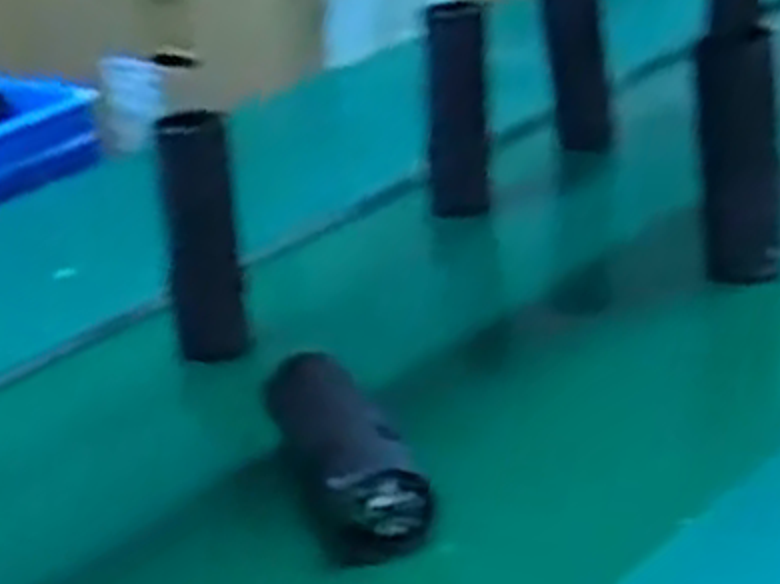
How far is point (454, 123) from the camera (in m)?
1.18
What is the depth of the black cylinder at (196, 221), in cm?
101.6
